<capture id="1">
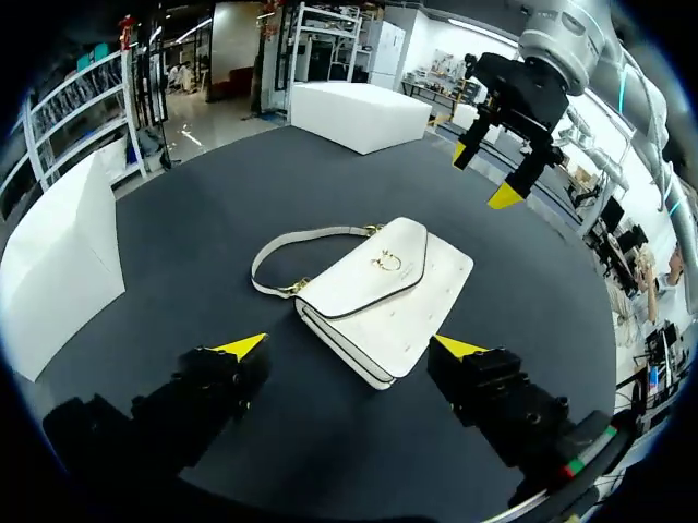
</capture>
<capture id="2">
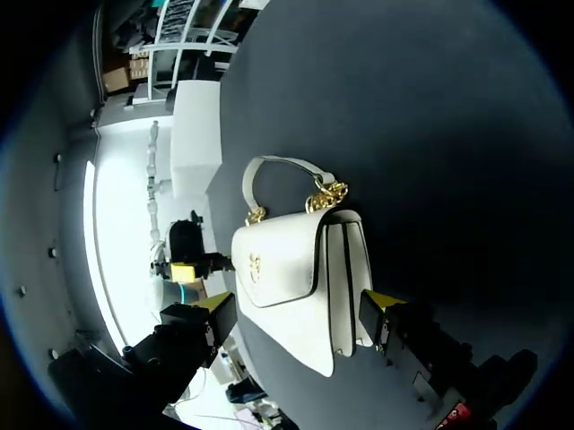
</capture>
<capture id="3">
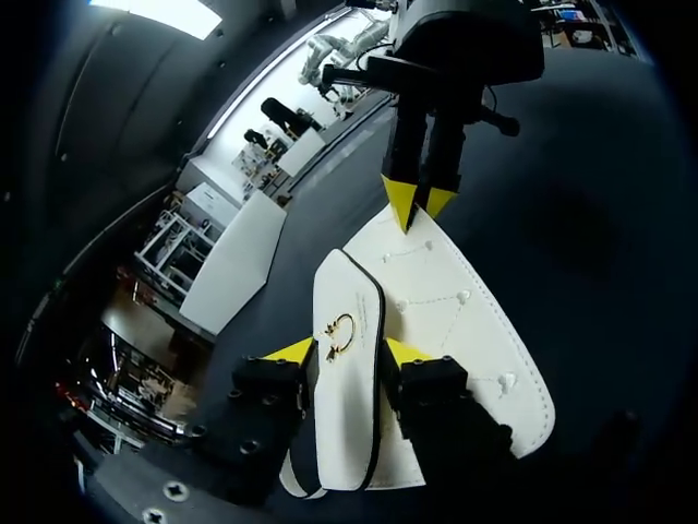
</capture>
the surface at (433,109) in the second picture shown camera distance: 8.3 centimetres.
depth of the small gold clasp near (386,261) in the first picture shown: 26.8 centimetres.
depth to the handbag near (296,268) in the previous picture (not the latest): 13.1 centimetres.
